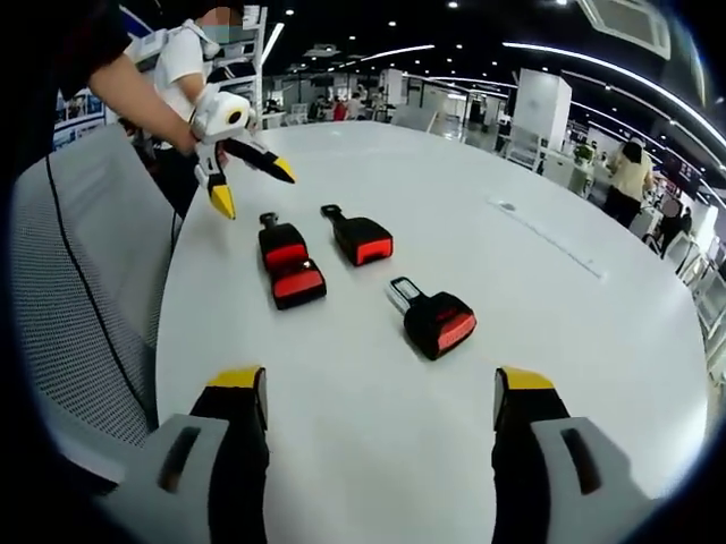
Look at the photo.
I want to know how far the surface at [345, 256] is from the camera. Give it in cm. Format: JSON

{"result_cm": 29.3}

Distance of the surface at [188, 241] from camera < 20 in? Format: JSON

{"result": true}

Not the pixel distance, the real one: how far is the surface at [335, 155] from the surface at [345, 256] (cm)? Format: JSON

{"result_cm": 53.8}

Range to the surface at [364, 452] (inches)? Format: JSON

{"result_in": 4.9}

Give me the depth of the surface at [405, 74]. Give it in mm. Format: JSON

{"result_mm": 5047}

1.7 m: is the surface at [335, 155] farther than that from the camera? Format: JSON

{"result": false}

